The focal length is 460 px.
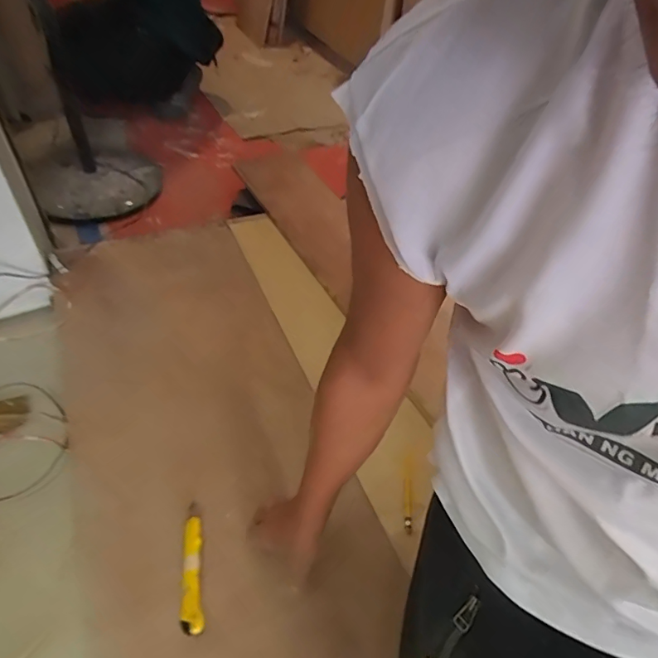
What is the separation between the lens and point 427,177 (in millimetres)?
205

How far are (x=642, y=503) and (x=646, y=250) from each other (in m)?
0.19

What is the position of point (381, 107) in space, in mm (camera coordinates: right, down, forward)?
(23, -96, 202)

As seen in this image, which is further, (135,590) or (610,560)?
(135,590)

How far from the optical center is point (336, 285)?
105.2 cm

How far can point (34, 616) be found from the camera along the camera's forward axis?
64.5 cm

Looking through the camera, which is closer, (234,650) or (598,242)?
(598,242)

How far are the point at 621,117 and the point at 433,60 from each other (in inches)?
2.88

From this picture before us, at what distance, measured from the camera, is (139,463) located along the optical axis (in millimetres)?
838

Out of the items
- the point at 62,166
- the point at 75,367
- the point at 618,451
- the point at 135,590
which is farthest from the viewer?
the point at 62,166

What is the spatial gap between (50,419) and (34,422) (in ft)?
0.08

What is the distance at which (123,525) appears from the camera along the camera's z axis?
2.362 ft

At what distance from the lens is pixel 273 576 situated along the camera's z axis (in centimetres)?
62.9

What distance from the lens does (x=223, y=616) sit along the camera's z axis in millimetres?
594

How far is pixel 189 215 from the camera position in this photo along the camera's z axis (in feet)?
4.85

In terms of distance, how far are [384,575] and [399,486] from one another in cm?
14.0

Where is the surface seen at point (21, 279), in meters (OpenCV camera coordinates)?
(-0.628, -0.101, 0.946)

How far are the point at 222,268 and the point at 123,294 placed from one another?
284mm

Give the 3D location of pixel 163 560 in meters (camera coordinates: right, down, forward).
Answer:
(-0.238, 0.334, 0.670)

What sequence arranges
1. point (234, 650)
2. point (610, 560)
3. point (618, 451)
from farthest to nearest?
point (234, 650) > point (610, 560) > point (618, 451)

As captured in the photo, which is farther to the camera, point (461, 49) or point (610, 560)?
point (610, 560)

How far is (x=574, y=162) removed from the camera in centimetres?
16.4

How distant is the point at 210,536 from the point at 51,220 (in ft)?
3.44
